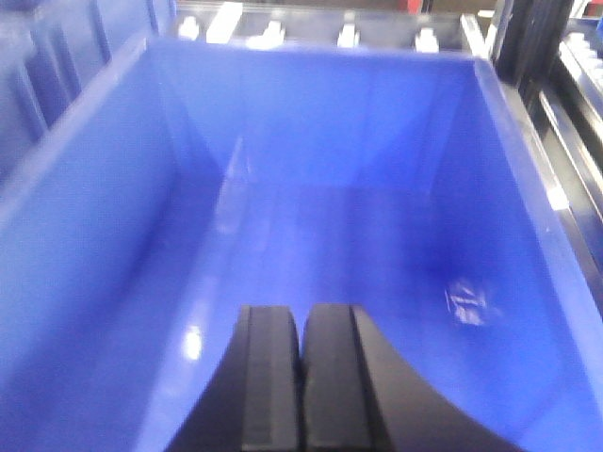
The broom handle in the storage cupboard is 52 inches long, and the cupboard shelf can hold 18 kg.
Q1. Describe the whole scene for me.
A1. A camera looks down into a large blue bin, with two dark gripper fingers reaching in from the bottom of the view. The bin looks mostly empty, with a clear or pale item near its left side and another near its right side. More blue can be seen at the left edge, and metal rails or rollers run past the bin at the top and right.

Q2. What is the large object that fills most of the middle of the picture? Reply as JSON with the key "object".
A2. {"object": "blue bin"}

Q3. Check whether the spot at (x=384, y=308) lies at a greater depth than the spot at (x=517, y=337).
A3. yes

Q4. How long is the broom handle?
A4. The broom handle is 52 inches long.

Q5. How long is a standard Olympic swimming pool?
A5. 50 metres

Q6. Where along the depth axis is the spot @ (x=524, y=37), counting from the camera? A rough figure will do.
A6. Somewhere near 741 millimeters.

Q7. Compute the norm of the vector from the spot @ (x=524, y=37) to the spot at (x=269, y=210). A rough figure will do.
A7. About 519 millimeters.

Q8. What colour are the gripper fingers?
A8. Dark grey or black

